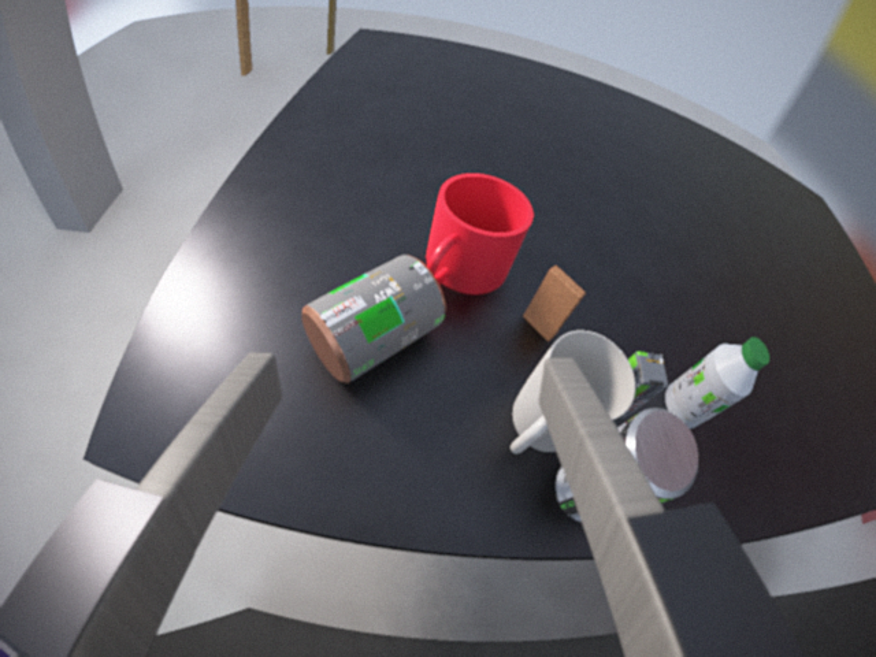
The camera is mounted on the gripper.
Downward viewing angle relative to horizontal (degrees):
56
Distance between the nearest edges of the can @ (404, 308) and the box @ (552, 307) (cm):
9.8
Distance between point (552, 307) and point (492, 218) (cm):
13.4
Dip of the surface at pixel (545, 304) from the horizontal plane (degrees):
90
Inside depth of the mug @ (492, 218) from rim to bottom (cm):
8.2
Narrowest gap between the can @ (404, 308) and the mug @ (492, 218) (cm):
0.7
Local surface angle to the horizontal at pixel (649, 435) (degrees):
0
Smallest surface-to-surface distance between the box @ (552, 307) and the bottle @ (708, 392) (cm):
15.0
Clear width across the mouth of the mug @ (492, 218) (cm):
8.7
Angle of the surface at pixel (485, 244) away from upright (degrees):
0
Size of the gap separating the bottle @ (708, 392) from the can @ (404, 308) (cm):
26.6
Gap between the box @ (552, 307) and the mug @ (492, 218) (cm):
4.3
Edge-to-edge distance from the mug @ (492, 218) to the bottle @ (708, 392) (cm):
22.8
